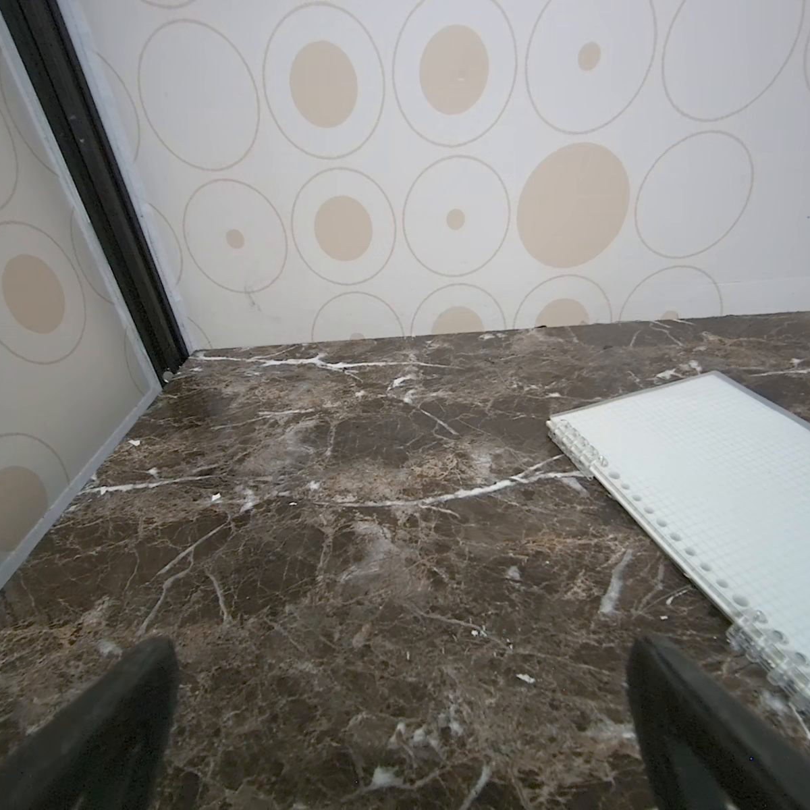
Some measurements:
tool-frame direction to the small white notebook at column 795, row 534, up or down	Down.
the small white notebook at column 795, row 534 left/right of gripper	Right.
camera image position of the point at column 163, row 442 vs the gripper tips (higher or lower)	Higher.
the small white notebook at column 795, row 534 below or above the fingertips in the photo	Above.
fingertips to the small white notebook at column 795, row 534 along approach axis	123 millimeters.
